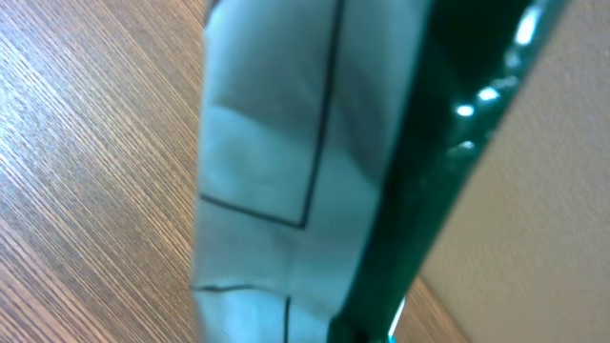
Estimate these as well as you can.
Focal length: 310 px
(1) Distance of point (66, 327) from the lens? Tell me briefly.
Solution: Point (66, 327) has a depth from the camera of 16.5 centimeters.
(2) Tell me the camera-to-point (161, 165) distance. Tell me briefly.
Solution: The distance between the lens and point (161, 165) is 22.2 centimeters.
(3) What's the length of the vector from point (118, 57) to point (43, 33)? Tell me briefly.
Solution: The Euclidean distance from point (118, 57) to point (43, 33) measures 4.4 centimeters.
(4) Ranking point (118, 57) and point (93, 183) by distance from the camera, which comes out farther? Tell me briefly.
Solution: Between point (93, 183) and point (118, 57), the one that lies farther from the camera is point (118, 57).
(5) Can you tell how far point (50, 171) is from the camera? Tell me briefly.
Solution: Point (50, 171) appears at a camera distance of 18.4 centimeters.
